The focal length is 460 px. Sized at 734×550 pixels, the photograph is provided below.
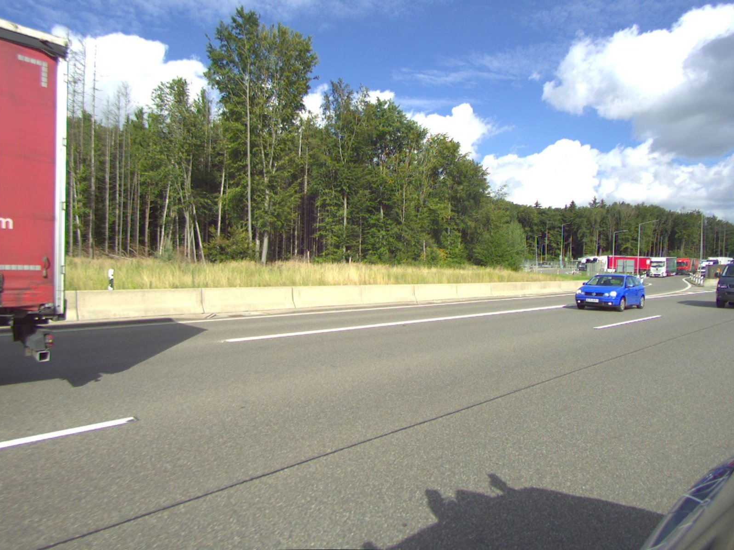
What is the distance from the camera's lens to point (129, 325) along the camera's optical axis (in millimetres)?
11164

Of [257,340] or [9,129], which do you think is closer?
[9,129]

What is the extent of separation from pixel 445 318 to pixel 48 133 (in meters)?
11.5

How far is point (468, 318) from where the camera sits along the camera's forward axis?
556 inches

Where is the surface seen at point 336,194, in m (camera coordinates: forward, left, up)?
(56.94, 3.81, 9.70)

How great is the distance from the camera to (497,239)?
72.6 m

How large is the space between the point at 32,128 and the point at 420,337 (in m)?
7.70

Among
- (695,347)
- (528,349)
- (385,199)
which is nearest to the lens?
(528,349)

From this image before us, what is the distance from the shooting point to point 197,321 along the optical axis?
12.2 m

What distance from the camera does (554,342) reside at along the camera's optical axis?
31.9 ft

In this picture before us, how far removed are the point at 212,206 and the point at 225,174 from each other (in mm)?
12797

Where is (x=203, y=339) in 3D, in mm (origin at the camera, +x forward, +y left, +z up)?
(9202, 3383, -1283)

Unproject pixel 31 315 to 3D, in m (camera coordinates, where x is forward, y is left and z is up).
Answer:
(5.10, 3.96, -0.47)

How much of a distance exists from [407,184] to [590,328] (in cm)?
6089

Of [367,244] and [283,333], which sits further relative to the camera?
[367,244]

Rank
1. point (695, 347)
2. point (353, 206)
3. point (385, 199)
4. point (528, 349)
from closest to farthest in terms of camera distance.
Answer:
point (528, 349) → point (695, 347) → point (353, 206) → point (385, 199)

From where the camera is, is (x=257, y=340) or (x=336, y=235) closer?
(x=257, y=340)

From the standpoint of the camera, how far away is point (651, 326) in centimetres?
1323

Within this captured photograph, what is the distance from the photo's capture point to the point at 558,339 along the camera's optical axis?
1020 centimetres

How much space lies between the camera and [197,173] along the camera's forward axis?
185 ft

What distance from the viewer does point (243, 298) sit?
15.0 metres

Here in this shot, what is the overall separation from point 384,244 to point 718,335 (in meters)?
61.0

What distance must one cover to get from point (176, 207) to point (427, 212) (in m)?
37.6
